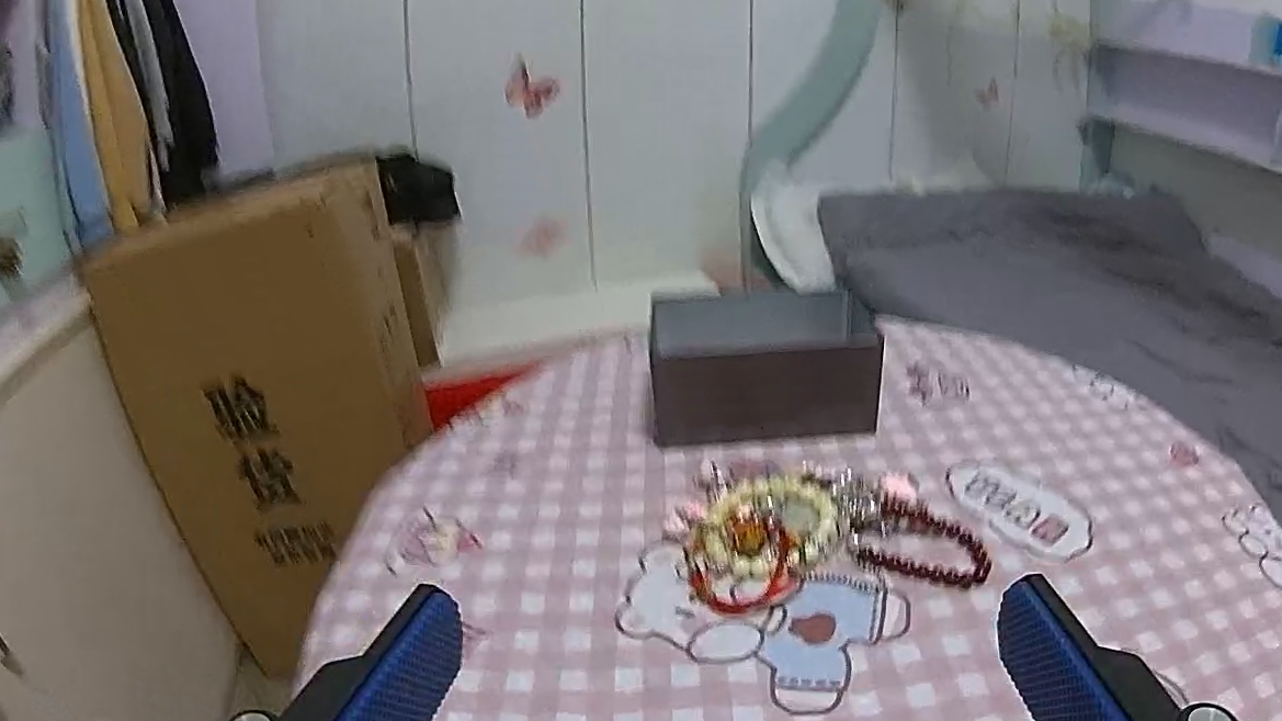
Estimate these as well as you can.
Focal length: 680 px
Prompt: In this image, is the dark grey box near (740,364) narrower than 9.7 cm?
Response: No

Prompt: Need to know the nearer one: the dark grey box near (740,364) or the cardboard box near (253,324).
Response: The dark grey box

